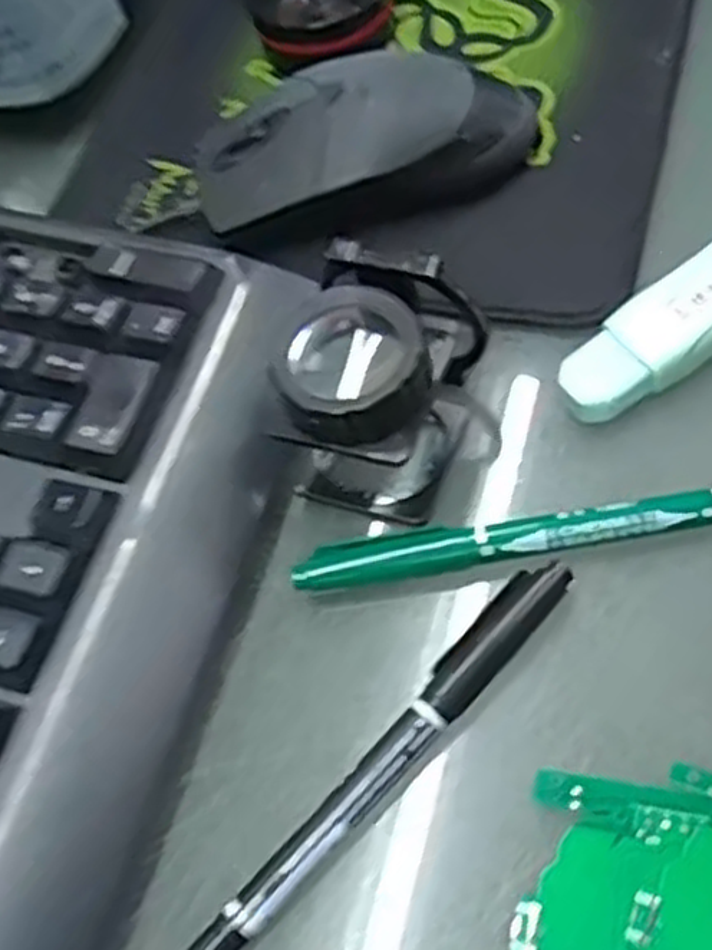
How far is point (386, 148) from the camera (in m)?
0.32
